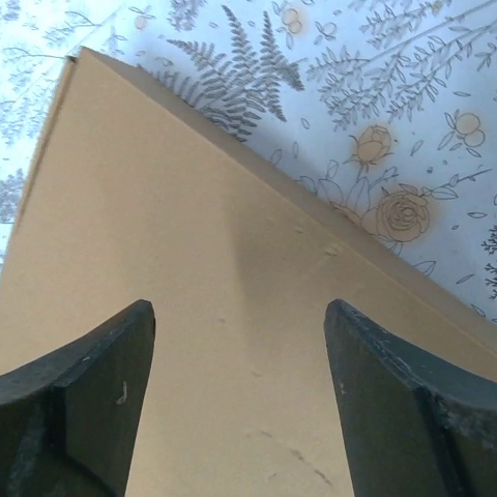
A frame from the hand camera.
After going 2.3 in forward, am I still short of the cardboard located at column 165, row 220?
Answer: yes
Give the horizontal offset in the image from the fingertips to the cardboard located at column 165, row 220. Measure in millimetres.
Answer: Best guess: 38 mm to the left.
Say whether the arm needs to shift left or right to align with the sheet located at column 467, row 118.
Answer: Looks like right.
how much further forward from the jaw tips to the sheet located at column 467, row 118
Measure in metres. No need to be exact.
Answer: 0.10 m forward.
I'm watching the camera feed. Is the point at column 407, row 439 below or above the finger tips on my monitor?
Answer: The point at column 407, row 439 appears below the finger tips in the photo.
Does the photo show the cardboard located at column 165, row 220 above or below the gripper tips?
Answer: The cardboard located at column 165, row 220 appears above the gripper tips in the photo.
